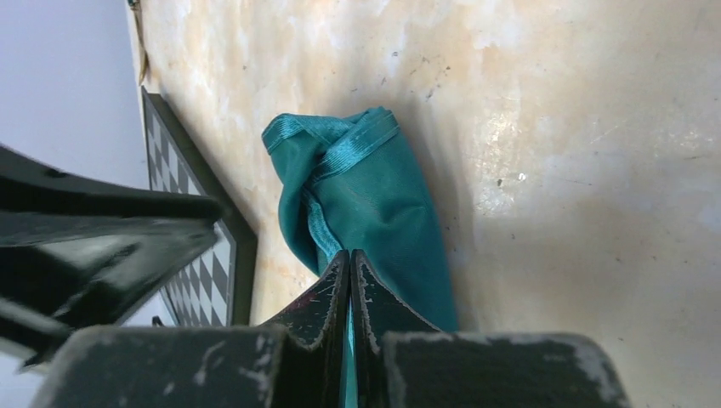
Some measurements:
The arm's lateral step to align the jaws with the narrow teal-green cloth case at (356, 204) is 0.1 inches to the right.
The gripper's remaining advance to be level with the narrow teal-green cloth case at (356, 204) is 0.5 inches.
